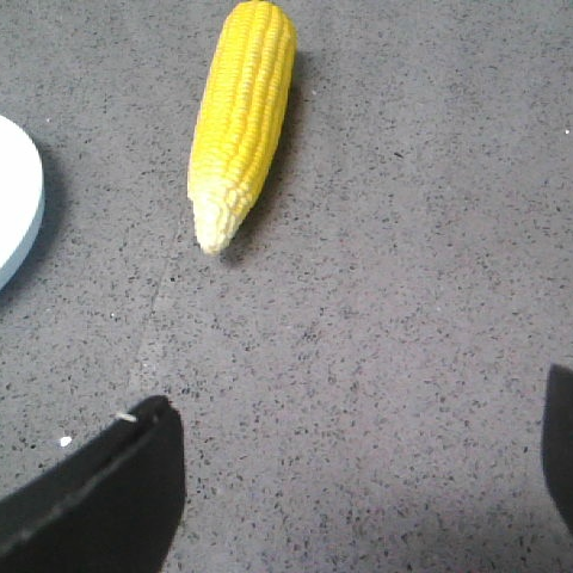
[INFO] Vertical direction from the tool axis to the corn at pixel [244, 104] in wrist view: up
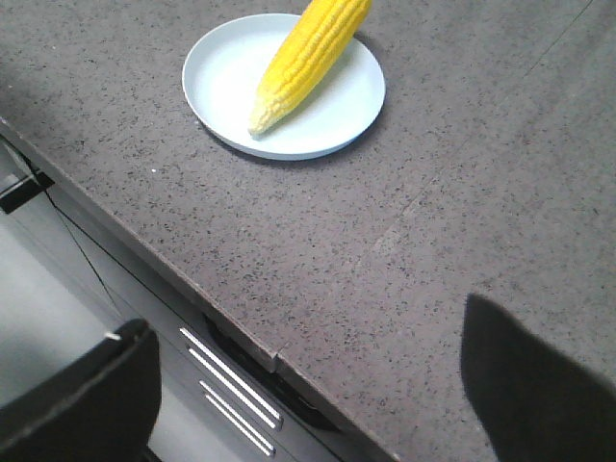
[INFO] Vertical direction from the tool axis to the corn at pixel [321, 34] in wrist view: up
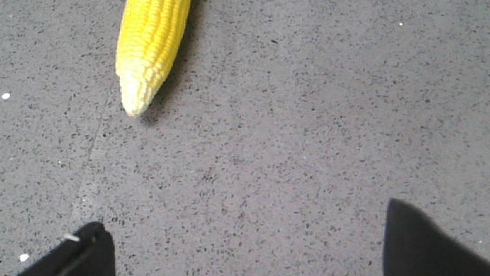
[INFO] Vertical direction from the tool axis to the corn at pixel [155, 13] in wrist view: up
